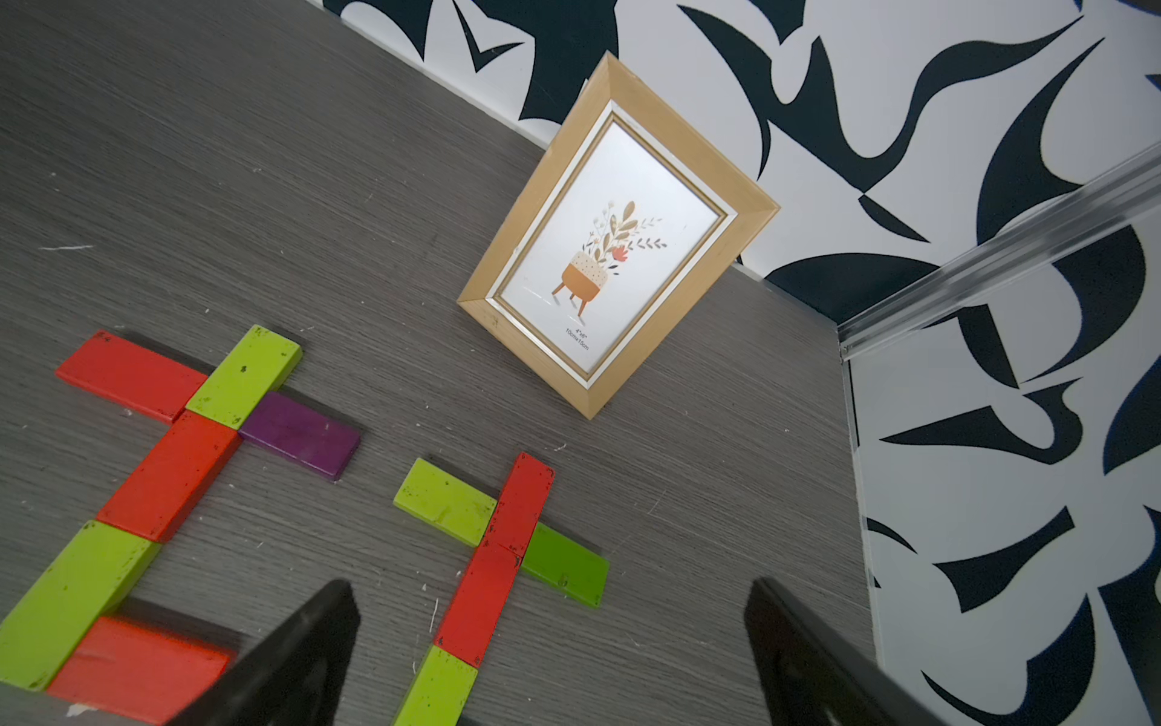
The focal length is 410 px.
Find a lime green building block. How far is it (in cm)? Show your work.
Location: (433, 495)
Edges: (404, 480), (487, 525)
Apparent span = √((487 - 404)² + (525 - 480)²) = 94 px
Real span ≈ 5.9 cm
Distance = focal length · real span / apparent span = 410 · 5.9 / 94 = 25.7 cm
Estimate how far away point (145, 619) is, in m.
0.200
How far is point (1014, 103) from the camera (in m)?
0.356
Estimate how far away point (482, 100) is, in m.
0.471
